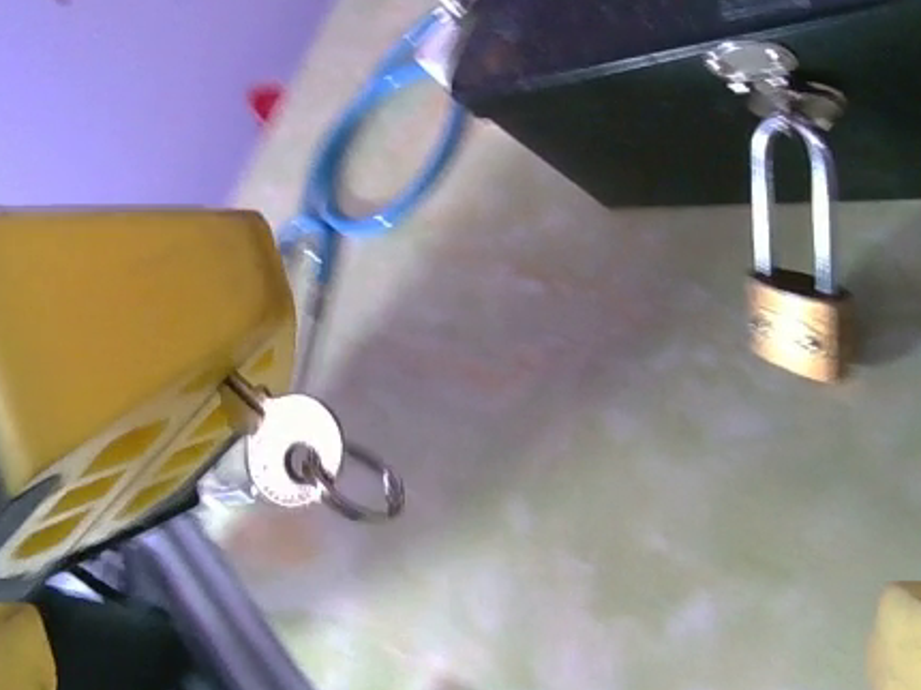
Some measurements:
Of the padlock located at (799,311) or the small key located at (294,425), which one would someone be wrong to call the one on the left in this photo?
The padlock

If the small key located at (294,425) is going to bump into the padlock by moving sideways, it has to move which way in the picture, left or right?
Right

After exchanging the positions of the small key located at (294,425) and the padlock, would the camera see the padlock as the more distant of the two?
No

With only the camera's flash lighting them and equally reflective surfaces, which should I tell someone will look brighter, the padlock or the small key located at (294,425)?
The small key

